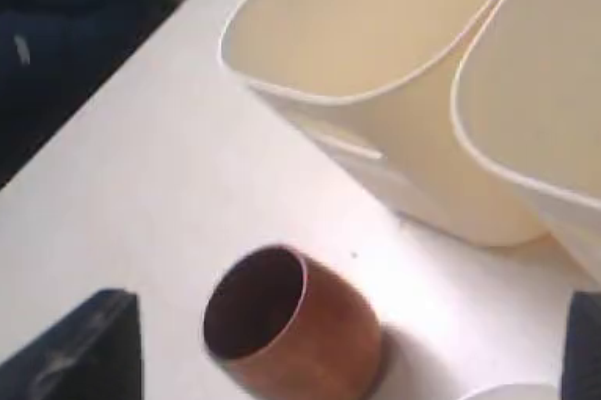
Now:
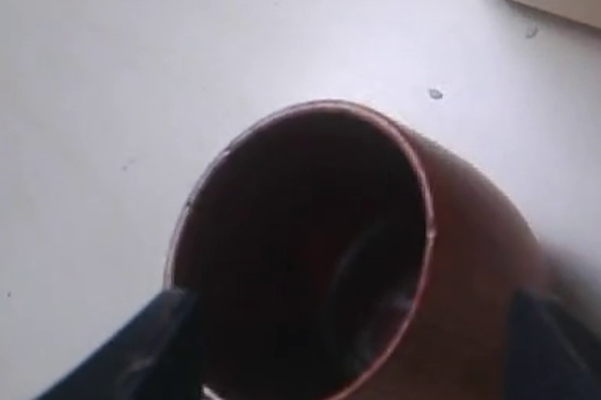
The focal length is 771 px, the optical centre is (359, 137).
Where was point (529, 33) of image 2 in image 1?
[400, 227]
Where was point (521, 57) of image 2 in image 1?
[396, 238]
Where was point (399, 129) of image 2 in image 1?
[303, 255]
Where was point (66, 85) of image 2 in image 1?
[161, 254]
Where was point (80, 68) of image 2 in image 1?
[171, 244]
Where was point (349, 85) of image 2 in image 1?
[314, 252]
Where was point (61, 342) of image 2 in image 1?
hidden
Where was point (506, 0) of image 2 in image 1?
[393, 210]
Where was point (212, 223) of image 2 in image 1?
[227, 300]
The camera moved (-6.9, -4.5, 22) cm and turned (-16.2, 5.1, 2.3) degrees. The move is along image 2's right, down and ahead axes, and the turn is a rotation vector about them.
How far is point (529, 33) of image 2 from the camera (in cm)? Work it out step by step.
Same point in image 1: (400, 227)
Lens distortion: small
With the camera's turn undone = (400, 227) rotated by (16.2, -5.1, -2.3) degrees = (330, 7)
Disparity in x = 330 - 529 = -199 px
Pixels from centre = 330 - 359 = -29 px
Depth = (focal length * move right - pixels from centre * move ahead) / disparity = (771 * (-6.9) - (-29) * 22) / (-199) = (-5319.9 - (-638)) / (-199) = -4681.9 / (-199) = 23.5 cm
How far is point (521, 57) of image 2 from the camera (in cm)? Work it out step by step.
Same point in image 1: (396, 238)
Lens distortion: small
With the camera's turn undone = (396, 238) rotated by (16.2, -5.1, -2.3) degrees = (327, 18)
Disparity in x = 327 - 521 = -194 px
Pixels from centre = 327 - 359 = -32 px
Depth = (focal length * move right - pixels from centre * move ahead) / disparity = (771 * (-6.9) - (-32) * 22) / (-194) = (-5319.9 - (-704)) / (-194) = -4615.9 / (-194) = 23.8 cm
